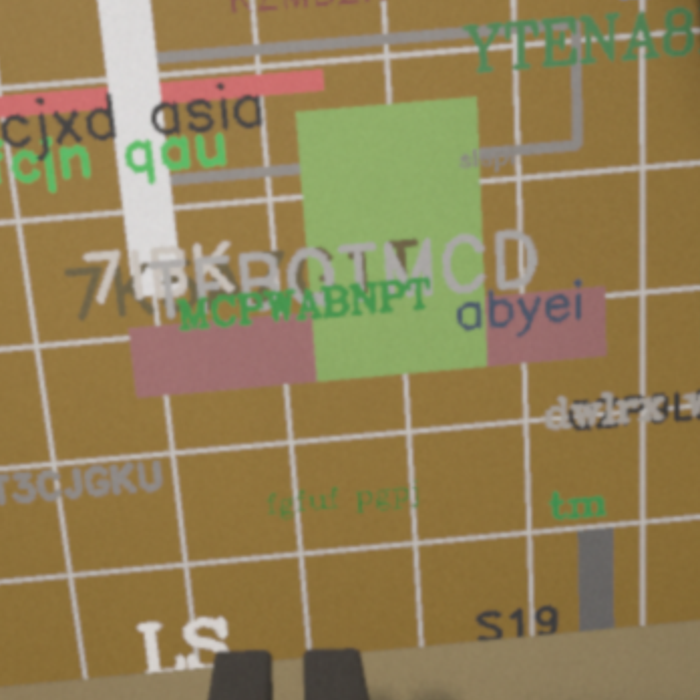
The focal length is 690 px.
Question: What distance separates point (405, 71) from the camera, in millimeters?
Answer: That's 158 mm.

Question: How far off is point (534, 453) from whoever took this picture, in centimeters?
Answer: Around 17.3 cm.

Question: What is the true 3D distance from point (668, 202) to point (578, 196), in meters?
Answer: ~0.021 m

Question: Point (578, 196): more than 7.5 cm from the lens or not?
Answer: yes

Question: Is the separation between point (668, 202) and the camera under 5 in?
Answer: no

